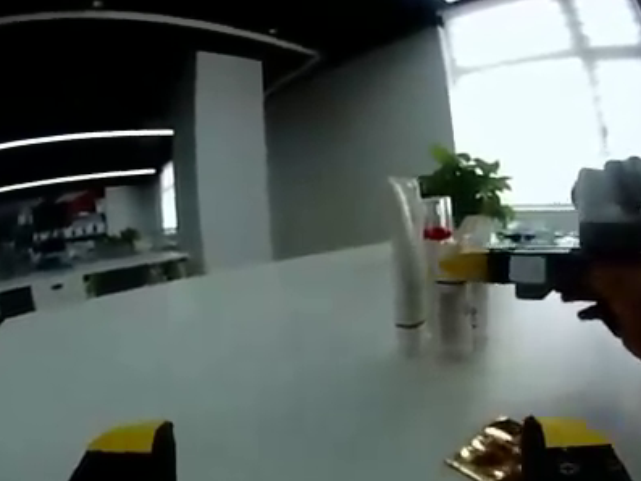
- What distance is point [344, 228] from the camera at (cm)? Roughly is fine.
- 321 cm or so.
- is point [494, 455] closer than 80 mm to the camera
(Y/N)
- N.
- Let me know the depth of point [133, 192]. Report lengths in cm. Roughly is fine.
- The camera is 440 cm from point [133, 192].
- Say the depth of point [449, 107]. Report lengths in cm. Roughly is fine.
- Depth: 239 cm.
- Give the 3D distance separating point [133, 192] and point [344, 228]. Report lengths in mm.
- The distance is about 3226 mm.
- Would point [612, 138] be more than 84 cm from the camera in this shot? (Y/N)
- Y.
